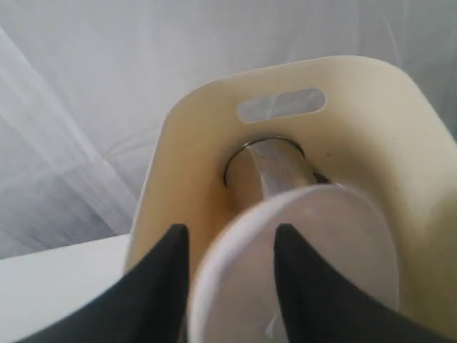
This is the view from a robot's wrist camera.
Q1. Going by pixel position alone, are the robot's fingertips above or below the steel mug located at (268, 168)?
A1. Below

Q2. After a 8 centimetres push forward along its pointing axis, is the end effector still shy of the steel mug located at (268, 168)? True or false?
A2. True

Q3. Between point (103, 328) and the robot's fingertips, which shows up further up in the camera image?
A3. The robot's fingertips

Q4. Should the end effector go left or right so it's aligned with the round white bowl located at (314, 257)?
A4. Right

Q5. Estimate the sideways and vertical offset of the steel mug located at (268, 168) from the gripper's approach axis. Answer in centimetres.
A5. Right: 3.5 centimetres; down: 4.9 centimetres

